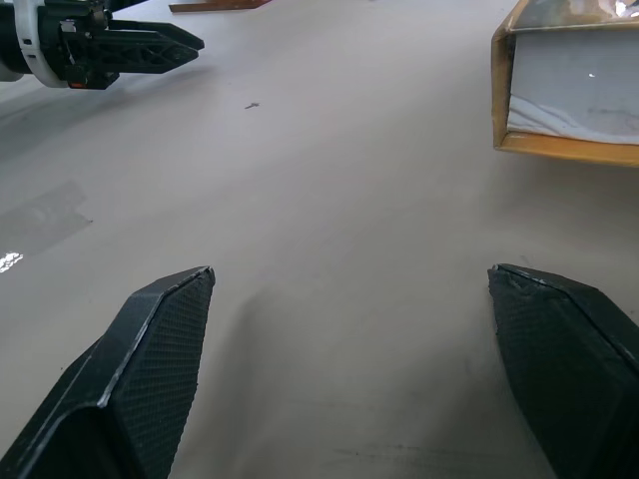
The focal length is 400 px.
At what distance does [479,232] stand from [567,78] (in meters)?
0.046

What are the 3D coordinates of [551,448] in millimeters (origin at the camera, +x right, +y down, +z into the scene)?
(43, 38, 70)

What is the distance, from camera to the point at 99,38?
0.874ft

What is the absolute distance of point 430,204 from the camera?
0.435ft

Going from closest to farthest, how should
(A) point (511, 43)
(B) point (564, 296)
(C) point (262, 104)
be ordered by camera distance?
(B) point (564, 296), (A) point (511, 43), (C) point (262, 104)

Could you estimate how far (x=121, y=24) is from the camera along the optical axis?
28.5 cm

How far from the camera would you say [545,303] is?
7.4 cm

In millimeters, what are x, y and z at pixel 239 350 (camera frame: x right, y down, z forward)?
(-21, 31, 109)

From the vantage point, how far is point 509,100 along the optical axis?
107 mm

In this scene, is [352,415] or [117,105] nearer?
[352,415]

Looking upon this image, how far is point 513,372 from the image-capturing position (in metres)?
0.082

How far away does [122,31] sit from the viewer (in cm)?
26.9

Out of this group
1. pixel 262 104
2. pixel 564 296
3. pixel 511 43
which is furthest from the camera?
pixel 262 104

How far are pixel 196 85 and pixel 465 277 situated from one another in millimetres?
240

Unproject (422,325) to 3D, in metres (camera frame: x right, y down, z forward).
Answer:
(0.029, 0.023, 0.104)

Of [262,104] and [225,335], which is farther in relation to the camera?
[262,104]

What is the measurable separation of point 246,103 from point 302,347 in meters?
0.174

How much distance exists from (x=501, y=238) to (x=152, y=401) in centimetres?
10.1

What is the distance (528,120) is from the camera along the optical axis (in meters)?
0.107

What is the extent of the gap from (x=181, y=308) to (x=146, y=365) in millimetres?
18

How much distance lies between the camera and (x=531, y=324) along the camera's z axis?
0.255 feet

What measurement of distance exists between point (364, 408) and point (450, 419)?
1.9 centimetres
